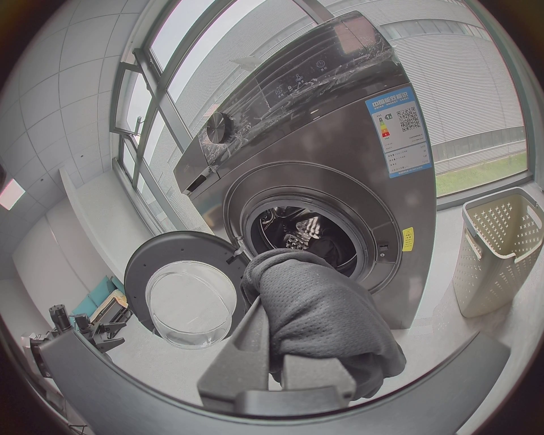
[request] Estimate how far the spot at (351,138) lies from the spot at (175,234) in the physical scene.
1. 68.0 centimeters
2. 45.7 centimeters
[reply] 2.
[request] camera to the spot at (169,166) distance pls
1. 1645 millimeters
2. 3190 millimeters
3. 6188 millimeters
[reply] 1.
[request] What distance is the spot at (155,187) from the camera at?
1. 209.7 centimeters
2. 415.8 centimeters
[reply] 1.
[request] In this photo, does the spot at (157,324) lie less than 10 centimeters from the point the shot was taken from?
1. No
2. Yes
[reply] 1.
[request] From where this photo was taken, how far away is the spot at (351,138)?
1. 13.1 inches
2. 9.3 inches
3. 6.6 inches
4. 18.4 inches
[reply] 3.
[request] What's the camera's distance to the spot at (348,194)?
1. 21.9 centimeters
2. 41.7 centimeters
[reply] 1.
